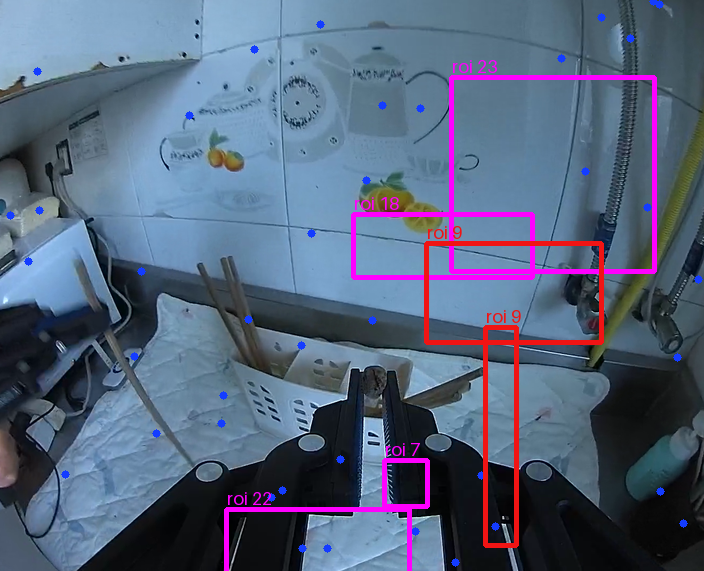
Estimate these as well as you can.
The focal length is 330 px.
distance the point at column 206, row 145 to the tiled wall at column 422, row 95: 30 cm
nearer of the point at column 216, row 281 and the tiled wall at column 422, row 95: the tiled wall at column 422, row 95
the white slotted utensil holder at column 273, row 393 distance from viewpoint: 34 cm
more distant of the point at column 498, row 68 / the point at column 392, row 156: the point at column 392, row 156
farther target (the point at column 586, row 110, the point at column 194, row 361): the point at column 194, row 361
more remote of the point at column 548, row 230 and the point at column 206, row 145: the point at column 206, row 145
